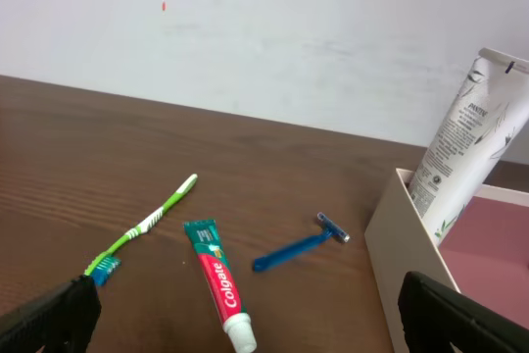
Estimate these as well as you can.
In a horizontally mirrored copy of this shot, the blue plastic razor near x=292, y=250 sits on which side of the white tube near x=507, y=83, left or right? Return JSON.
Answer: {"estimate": "right"}
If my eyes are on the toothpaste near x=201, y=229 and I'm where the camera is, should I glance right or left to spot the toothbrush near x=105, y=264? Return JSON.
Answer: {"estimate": "left"}
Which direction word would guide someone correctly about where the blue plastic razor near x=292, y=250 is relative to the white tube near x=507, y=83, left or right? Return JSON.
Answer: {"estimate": "left"}
